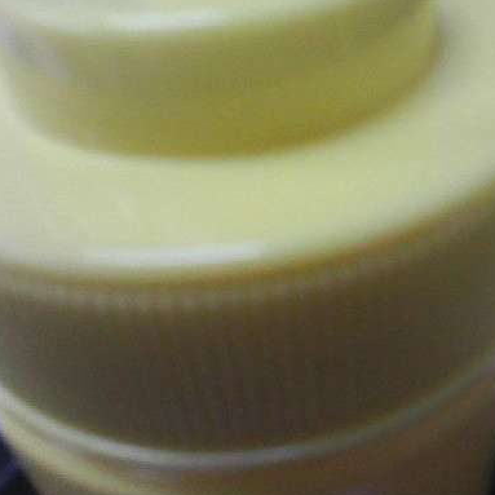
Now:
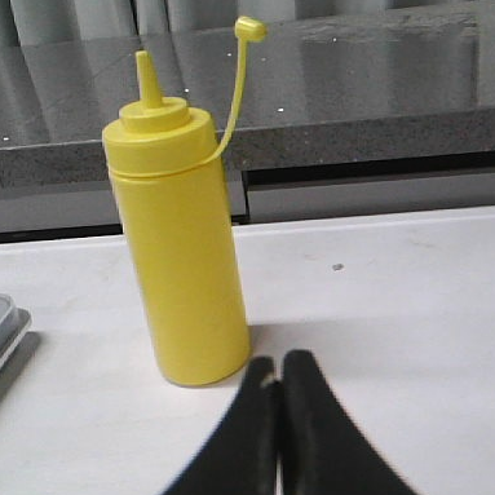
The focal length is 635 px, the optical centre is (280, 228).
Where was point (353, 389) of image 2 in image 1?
out of view
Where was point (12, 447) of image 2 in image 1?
out of view
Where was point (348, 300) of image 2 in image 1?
out of view
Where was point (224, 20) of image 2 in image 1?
out of view
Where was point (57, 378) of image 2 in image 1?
out of view
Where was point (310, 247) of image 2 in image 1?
out of view
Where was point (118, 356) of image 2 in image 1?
out of view
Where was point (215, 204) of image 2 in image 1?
out of view
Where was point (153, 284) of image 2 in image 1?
out of view
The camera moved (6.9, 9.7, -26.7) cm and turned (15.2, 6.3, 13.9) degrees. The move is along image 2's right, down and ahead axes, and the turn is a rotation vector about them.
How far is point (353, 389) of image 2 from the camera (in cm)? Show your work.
Same point in image 1: out of view, so can't triangulate
Depth ≈ 38.6 cm
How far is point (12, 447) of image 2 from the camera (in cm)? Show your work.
Same point in image 1: out of view, so can't triangulate
Depth ≈ 37.3 cm
